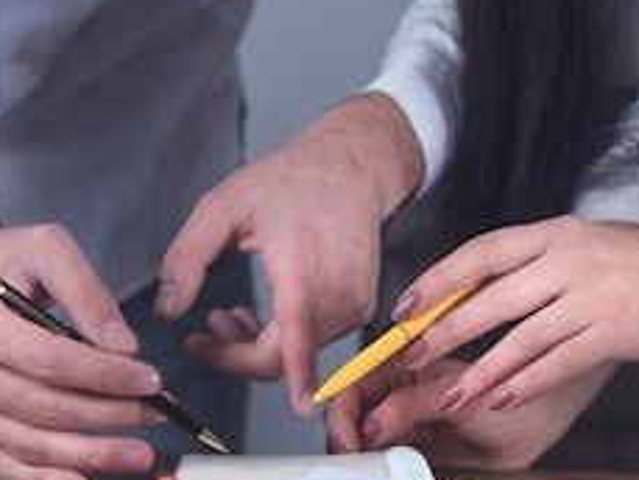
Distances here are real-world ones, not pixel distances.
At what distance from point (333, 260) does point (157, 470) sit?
163 millimetres

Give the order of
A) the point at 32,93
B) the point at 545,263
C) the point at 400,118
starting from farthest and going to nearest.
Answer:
the point at 32,93 > the point at 400,118 > the point at 545,263

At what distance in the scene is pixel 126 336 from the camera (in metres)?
1.14

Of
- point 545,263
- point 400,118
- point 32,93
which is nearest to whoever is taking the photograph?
point 545,263

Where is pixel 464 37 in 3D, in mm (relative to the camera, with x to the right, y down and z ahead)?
(102, -143, 1442)

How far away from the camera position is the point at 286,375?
118 cm

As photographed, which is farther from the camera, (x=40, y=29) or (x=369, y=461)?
(x=40, y=29)

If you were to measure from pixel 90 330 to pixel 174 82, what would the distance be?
69 centimetres

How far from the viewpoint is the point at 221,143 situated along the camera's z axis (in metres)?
1.87

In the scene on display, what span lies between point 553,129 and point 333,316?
0.87 feet

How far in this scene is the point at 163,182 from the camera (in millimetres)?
1809

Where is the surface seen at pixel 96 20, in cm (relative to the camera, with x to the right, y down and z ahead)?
(-18, -18, 168)

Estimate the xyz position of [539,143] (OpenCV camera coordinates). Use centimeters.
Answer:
(15, -7, 142)

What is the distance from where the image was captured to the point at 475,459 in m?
1.25

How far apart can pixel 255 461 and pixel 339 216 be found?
18 cm

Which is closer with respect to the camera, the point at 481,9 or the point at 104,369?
the point at 104,369

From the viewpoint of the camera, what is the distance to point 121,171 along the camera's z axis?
177 cm

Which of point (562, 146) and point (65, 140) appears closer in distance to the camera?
point (562, 146)

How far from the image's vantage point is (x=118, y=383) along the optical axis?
1.12 m

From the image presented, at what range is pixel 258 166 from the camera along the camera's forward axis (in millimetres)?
1276

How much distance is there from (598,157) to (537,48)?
0.09 metres

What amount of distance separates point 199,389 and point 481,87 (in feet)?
1.52

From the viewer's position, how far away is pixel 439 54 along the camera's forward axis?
1.47 m
